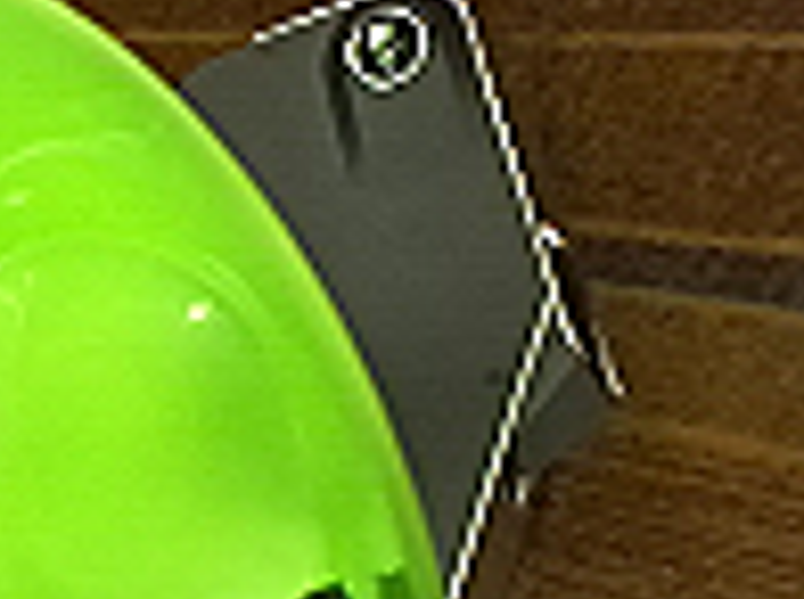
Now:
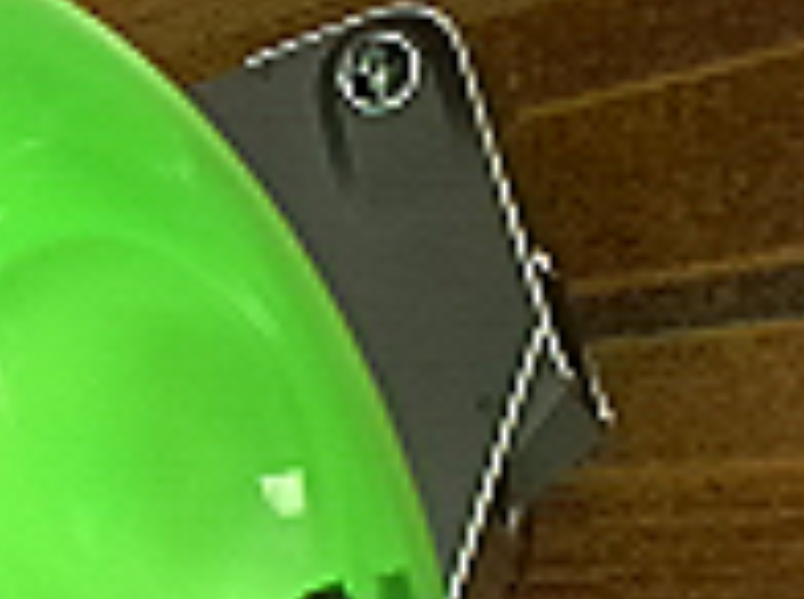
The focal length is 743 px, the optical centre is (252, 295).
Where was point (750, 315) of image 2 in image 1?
[732, 294]
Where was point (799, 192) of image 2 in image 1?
out of view
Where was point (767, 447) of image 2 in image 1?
[700, 417]
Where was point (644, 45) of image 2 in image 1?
out of view
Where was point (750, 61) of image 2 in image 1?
out of view
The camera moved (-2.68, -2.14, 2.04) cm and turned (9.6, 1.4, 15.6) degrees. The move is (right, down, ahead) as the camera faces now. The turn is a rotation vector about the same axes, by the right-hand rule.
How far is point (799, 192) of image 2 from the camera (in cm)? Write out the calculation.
Match in image 1: out of view, so can't triangulate
Estimated depth ≈ 64.1 cm
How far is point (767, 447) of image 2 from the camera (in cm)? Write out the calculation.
Match in image 1: (700, 417)
Lens distortion: small
With the camera's turn undone = (700, 417) rotated by (-9.6, -1.4, -15.6) degrees = (721, 418)
Shift in x = 721 − 767 = -46 px
Pixels from centre = 721 − 252 = 469 px
Depth = (focal length × move right − pixels from centre × move ahead) ÷ shift = (743 × (-2.68) − 469 × 2.04) ÷ (-46) = (-1991.24 − 956.76) ÷ (-46) = -2948 ÷ (-46) = 64.1 cm
